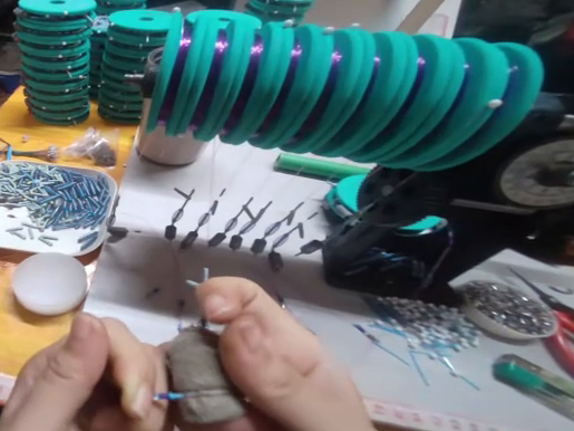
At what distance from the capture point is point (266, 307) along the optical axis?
0.547ft

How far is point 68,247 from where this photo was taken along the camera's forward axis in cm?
26.4

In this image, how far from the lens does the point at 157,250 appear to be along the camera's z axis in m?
0.29

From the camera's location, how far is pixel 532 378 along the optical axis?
1.109 feet

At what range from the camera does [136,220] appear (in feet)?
0.97

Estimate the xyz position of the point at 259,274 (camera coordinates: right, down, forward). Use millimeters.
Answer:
(-18, 62, 316)

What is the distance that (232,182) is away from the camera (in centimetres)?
39.6

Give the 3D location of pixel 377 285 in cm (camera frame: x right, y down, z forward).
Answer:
(5.9, 7.0, 34.9)

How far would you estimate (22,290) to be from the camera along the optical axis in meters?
0.20

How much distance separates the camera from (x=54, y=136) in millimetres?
360

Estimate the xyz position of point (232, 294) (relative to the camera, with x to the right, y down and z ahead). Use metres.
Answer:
(-0.017, 0.039, 0.142)

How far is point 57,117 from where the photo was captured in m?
0.36
